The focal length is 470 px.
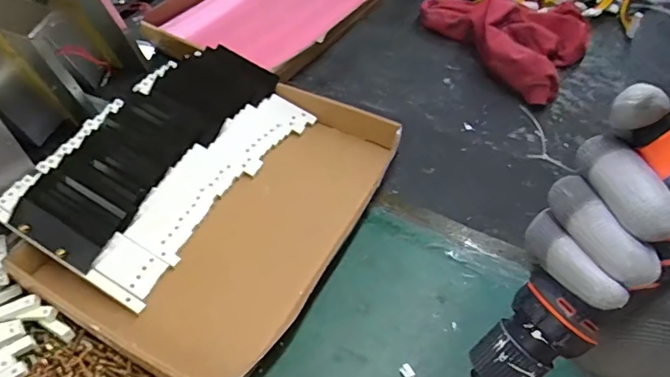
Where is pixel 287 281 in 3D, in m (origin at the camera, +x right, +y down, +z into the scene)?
(-0.055, 0.106, 0.532)

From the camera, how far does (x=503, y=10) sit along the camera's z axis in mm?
750

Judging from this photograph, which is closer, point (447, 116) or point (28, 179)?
point (28, 179)

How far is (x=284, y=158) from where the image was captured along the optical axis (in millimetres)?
652

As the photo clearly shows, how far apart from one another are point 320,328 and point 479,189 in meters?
0.281

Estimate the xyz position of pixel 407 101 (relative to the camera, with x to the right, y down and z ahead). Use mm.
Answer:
(109, -131, 722)

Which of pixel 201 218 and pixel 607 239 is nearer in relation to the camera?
pixel 607 239

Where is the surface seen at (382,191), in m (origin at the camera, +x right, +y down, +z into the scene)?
(0.061, 0.004, 0.619)

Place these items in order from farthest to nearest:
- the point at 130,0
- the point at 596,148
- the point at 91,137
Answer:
the point at 130,0 > the point at 91,137 > the point at 596,148

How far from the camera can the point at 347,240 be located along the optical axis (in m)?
0.554

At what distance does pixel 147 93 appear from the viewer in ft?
2.211

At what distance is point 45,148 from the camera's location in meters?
0.702

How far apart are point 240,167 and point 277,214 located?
3.67 inches

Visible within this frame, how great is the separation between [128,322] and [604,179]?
0.478m

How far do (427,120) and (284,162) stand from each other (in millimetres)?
228

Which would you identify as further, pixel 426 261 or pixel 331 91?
pixel 331 91

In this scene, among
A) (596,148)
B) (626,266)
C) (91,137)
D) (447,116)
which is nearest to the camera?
(626,266)

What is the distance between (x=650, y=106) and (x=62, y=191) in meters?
0.578

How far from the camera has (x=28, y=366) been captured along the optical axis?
46.9cm

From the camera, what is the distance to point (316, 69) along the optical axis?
80.4 centimetres

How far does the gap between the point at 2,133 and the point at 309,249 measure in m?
0.378

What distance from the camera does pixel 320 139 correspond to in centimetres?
67.2

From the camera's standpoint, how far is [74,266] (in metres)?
0.519
